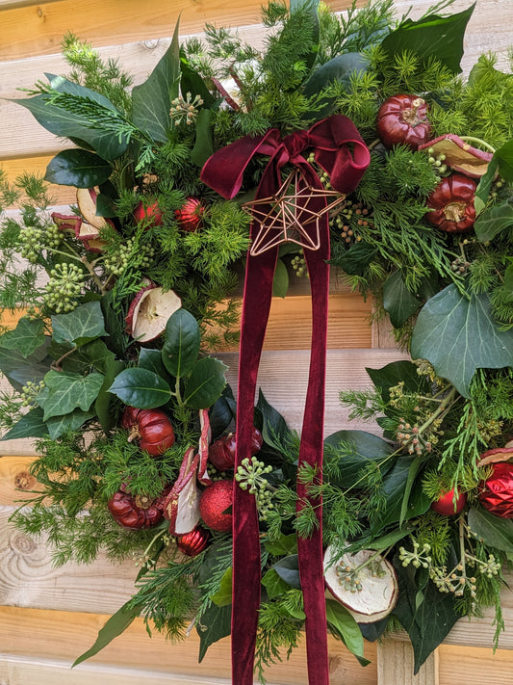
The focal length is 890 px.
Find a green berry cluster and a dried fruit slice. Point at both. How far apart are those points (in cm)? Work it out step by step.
Green berry cluster: pixel (256, 484), depth ≈ 77.1 cm
Dried fruit slice: pixel (361, 584), depth ≈ 75.9 cm
Gap across the image ≈ 12.2 cm
Depth gap = 77.1 − 75.9 = 1.2 cm
Total distance = √(gap across the image² + depth gap²) = √(12.2² + 1.2²) = 12.3 cm
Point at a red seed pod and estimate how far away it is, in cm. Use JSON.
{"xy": [452, 204], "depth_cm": 74.6}
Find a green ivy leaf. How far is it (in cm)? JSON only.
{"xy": [158, 94], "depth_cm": 80.6}
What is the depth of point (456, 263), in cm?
75.8
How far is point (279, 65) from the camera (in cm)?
74.4
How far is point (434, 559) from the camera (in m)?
0.751
